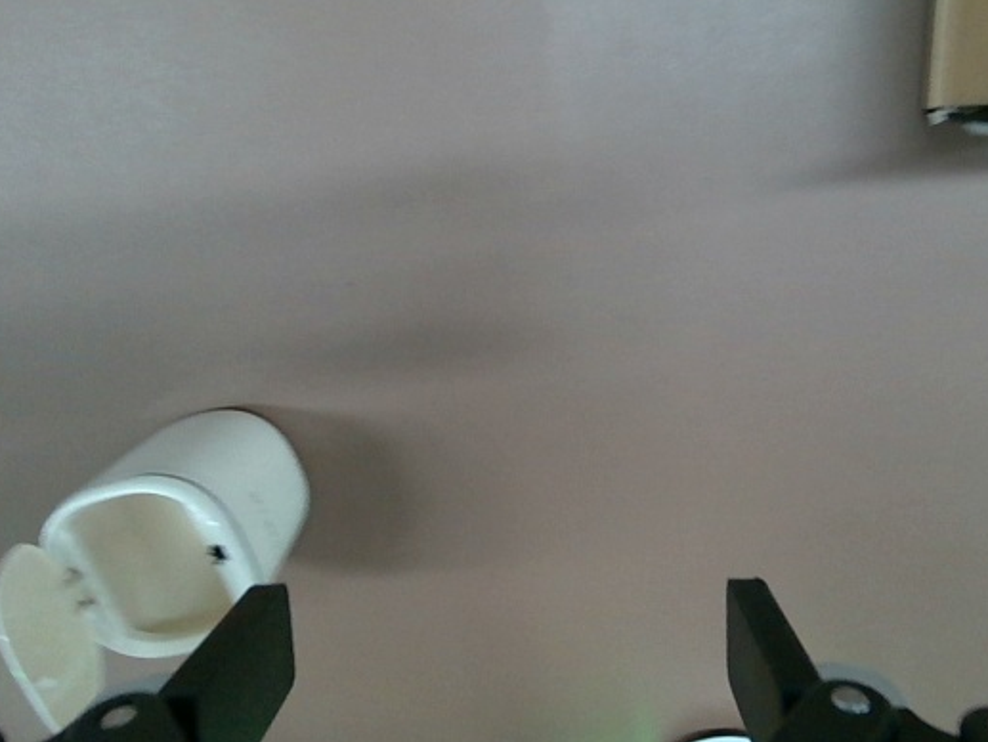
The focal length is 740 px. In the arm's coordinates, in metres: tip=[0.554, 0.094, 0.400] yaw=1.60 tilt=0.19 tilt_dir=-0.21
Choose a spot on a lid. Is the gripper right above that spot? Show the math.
Lid: at (42, 630)
Where the gripper would land: (574, 222)
Error right in the image ~ -0.326 m
Error up in the image ~ -0.212 m
Image right, in the arm's axes = (cos(yaw), sin(yaw)) = (cos(1.60), sin(1.60)) = (-0.029, 1.000)
Image up, in the arm's axes = (-sin(yaw), cos(yaw)) = (-1.000, -0.029)
Move = error right * image right + error up * image up = -0.326 * (-0.029, 1.000) + (-0.212) * (-1.000, -0.029) = (0.221, -0.320) m
Target = tip + move = (0.554, 0.094) + (0.221, -0.320) = (0.775, -0.226) m
Length of the move = sqrt(0.221**2 + (-0.320)**2) = 0.389 m
Lined up (within 0.02 m)? 0.389 >= 0.02, so no
